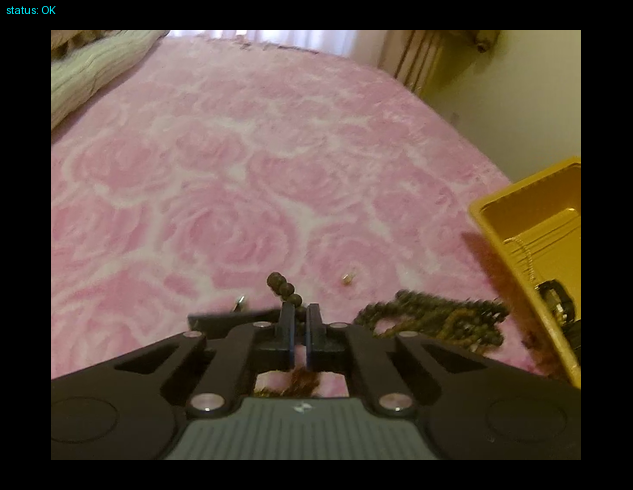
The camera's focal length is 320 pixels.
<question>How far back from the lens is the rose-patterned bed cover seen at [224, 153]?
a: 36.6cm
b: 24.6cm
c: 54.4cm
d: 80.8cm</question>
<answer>a: 36.6cm</answer>
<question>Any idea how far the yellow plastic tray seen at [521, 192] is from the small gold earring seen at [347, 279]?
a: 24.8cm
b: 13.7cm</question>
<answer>a: 24.8cm</answer>
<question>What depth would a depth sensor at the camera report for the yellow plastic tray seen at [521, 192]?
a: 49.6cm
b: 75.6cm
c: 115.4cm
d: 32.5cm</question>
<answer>d: 32.5cm</answer>
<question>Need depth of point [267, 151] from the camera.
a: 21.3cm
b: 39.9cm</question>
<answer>b: 39.9cm</answer>
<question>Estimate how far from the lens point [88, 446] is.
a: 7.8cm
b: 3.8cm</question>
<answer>b: 3.8cm</answer>
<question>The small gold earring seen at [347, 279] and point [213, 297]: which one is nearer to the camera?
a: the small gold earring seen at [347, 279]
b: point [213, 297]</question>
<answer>b: point [213, 297]</answer>
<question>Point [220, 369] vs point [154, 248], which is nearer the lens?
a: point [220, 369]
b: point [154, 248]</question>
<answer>a: point [220, 369]</answer>
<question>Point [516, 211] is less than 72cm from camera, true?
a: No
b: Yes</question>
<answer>b: Yes</answer>
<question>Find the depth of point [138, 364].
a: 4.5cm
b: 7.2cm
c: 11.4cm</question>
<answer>b: 7.2cm</answer>
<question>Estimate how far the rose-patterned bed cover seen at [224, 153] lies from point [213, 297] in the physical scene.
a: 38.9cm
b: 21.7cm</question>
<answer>b: 21.7cm</answer>
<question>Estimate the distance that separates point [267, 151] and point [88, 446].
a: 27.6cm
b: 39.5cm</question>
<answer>b: 39.5cm</answer>
